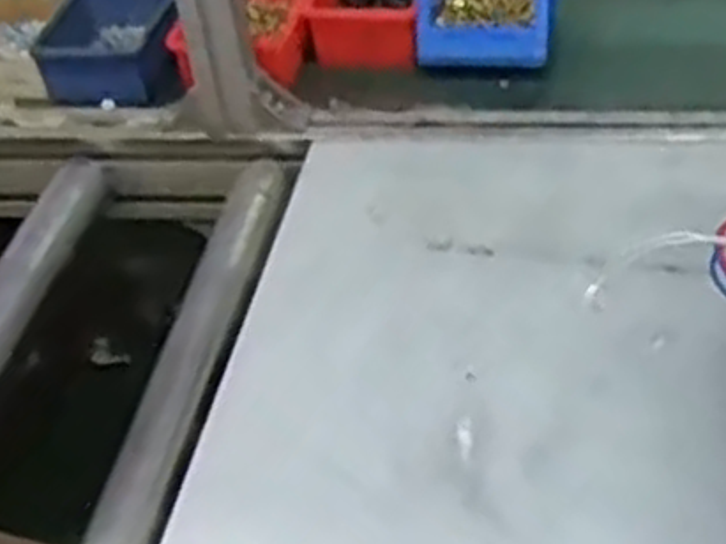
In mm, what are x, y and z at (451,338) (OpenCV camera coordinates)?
(54, 41, 752)

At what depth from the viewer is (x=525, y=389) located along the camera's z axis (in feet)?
2.343

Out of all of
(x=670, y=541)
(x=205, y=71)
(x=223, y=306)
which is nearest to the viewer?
(x=670, y=541)

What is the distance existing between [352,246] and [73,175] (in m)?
0.243

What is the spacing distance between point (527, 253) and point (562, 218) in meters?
0.045

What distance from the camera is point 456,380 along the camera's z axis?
2.372 ft

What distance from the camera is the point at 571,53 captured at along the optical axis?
100.4 cm

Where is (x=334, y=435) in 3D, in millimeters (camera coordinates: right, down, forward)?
(-16, 91, 680)

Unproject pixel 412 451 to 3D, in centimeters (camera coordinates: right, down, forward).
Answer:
(2.7, 9.9, 67.6)

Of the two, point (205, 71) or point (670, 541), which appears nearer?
point (670, 541)

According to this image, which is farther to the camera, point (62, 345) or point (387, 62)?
point (62, 345)

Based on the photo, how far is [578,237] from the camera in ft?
2.687

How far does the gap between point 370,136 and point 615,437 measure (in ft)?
1.192

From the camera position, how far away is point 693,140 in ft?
2.952

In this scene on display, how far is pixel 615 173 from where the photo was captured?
2.879 feet

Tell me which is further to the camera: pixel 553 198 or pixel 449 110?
pixel 449 110

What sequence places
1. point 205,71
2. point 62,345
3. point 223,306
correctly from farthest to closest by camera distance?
point 62,345 > point 205,71 > point 223,306

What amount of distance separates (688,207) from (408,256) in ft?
0.663

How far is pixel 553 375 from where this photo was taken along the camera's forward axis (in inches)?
28.32

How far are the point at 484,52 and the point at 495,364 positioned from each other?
0.349m

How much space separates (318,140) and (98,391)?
1009 millimetres

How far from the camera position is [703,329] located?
72.3cm

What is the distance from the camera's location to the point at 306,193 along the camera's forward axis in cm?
88.7
